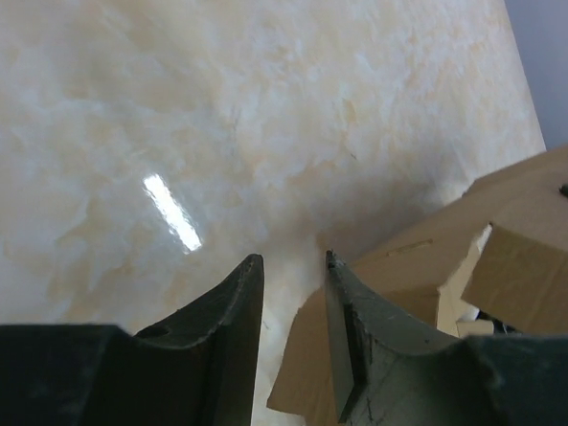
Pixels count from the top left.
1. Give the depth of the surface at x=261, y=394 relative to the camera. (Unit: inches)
9.3 in.
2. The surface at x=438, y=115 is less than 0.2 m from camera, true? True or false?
False.
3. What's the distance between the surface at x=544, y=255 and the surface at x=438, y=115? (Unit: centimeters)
28.0 cm.
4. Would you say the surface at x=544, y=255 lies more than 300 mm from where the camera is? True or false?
False.
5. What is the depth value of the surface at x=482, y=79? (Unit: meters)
0.476 m.
